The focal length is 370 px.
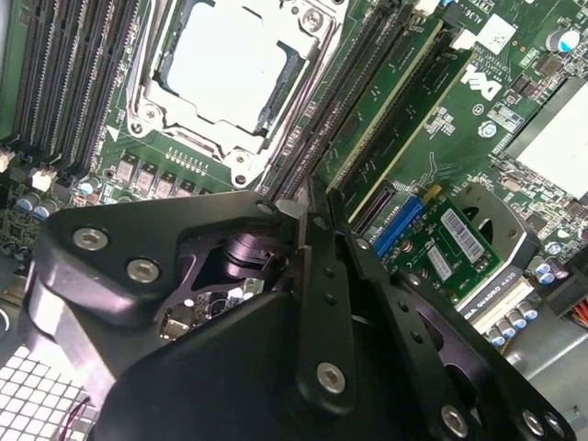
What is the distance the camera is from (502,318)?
0.779ft

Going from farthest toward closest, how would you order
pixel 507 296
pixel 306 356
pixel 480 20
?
pixel 507 296, pixel 480 20, pixel 306 356

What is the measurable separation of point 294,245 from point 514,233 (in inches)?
3.22

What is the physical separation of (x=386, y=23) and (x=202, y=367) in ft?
0.49

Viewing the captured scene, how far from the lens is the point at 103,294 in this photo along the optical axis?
6.6 cm

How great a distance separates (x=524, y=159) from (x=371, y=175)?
7.5 cm

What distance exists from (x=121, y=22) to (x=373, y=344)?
0.16 meters

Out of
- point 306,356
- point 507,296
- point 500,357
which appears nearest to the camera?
point 306,356

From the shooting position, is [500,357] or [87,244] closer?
[87,244]

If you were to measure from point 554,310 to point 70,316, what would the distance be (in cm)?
24.2

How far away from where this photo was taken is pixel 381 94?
151 millimetres

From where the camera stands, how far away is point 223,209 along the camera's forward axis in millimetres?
104

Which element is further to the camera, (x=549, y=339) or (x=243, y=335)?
(x=549, y=339)

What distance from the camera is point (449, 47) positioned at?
144 mm

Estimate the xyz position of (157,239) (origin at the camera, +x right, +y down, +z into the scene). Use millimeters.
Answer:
(-30, 5, 81)

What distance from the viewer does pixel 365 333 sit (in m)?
0.09

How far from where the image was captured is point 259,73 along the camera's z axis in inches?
6.20

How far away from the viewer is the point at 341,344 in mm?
73

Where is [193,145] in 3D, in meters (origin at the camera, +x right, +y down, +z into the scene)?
(-0.049, -0.035, 0.178)

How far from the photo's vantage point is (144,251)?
7.6 cm

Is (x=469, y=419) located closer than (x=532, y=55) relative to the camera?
Yes

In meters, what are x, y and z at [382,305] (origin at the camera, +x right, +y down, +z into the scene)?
(0.023, 0.023, 0.095)

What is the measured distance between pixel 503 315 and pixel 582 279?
4.6cm
